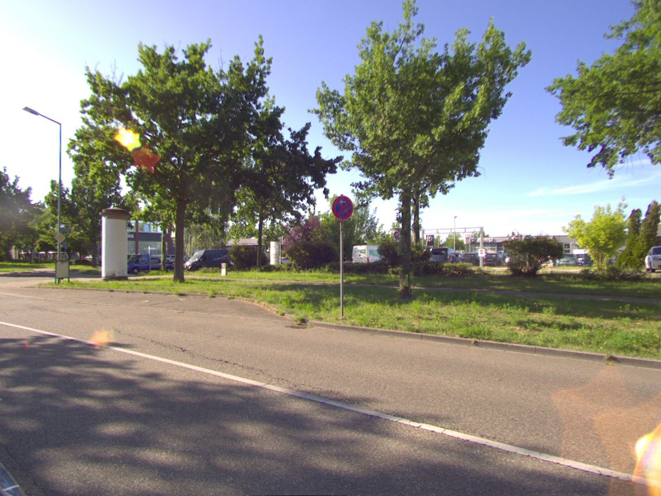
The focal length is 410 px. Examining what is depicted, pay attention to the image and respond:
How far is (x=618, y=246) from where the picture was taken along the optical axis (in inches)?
1003

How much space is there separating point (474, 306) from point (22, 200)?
45.8 meters

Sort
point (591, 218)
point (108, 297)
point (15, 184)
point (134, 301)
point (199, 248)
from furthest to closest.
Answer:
point (199, 248) > point (15, 184) > point (591, 218) > point (108, 297) > point (134, 301)

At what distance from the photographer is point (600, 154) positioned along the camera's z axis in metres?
19.3

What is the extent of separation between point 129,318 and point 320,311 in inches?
200

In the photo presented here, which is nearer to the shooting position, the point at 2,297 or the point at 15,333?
the point at 15,333

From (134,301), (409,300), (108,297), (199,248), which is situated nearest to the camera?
(409,300)

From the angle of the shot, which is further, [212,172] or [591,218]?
[591,218]

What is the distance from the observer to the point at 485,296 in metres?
13.3

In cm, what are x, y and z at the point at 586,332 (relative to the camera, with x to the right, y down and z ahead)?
(471, 151, 795)

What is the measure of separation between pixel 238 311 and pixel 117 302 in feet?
17.3

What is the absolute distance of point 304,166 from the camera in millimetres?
18290

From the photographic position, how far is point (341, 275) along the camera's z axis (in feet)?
79.3

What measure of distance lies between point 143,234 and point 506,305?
2663 inches

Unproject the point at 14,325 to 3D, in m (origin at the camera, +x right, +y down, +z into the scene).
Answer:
(-7.16, 1.72, 8.92)

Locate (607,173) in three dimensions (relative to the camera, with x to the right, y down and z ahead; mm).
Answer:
(13470, -3540, 21014)

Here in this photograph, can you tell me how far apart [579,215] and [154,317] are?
25679 millimetres

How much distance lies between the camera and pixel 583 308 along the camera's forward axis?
1098 centimetres

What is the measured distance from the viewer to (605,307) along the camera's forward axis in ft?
36.4

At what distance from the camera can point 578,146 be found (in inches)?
667

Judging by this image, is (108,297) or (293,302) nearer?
(293,302)

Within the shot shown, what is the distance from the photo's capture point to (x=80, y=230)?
4381cm

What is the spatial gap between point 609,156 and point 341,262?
1512 centimetres
